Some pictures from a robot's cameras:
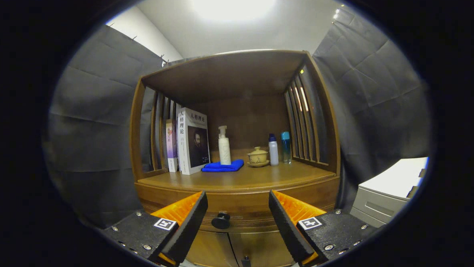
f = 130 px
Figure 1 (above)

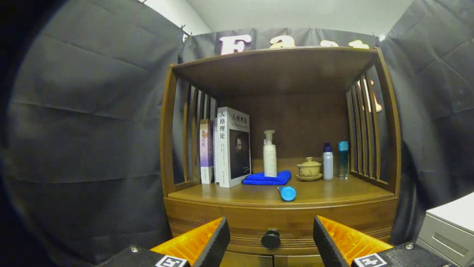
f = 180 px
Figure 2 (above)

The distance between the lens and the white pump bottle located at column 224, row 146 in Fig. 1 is 52.0 cm.
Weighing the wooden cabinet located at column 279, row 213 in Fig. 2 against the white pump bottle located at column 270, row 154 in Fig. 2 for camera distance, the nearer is the wooden cabinet.
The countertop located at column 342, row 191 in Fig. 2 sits 36.0 cm from the camera.
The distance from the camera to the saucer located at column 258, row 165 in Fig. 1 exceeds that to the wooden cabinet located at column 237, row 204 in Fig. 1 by 22.9 cm.
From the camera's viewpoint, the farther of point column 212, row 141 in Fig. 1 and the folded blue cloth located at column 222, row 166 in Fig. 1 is point column 212, row 141 in Fig. 1.
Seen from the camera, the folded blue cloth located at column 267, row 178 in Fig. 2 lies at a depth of 53.9 cm.
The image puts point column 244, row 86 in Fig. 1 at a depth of 52.1 cm.
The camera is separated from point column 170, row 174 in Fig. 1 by 42.9 cm.
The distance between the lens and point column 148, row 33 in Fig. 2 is 105.0 cm.
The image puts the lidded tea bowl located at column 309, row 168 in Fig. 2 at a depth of 53.0 cm.
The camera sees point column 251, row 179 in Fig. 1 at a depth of 32.6 cm.
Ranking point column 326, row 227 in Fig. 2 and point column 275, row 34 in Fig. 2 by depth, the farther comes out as point column 275, row 34 in Fig. 2.
